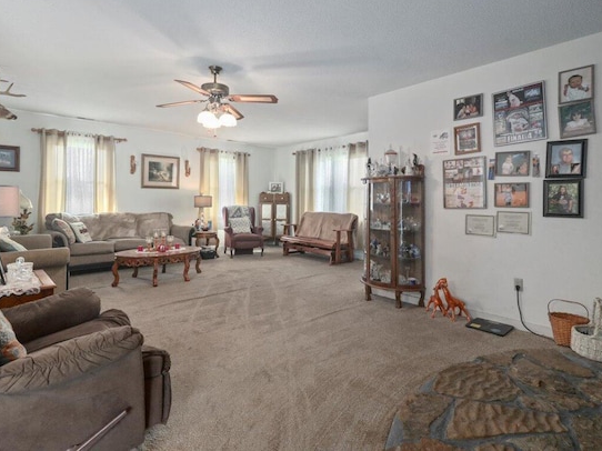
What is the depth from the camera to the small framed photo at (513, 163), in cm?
305.5
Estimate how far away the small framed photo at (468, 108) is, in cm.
335.7
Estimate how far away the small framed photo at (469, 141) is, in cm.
335.4
